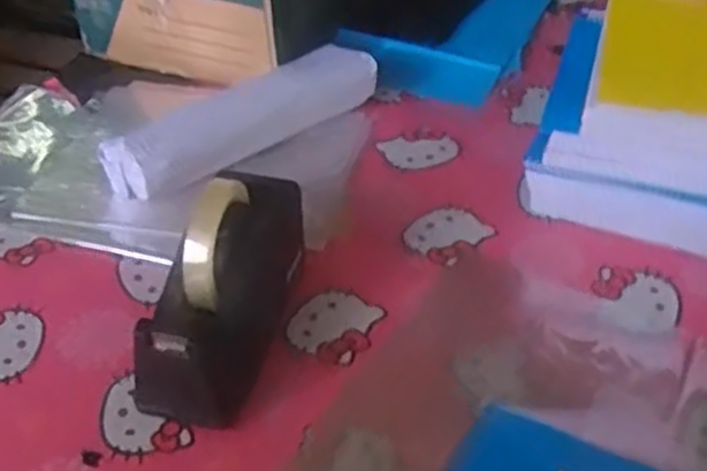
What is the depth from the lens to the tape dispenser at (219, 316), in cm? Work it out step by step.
Edge pixels: (274, 177), (164, 419)
Actual size across the view ≈ 20.8 cm
Size in the image = √((274 - 164)² + (419 - 177)²) = 266 px
Focal length ≈ 900 px
Depth = focal length × actual size / size in the image = 900 × 20.8 / 266 = 70.4 cm
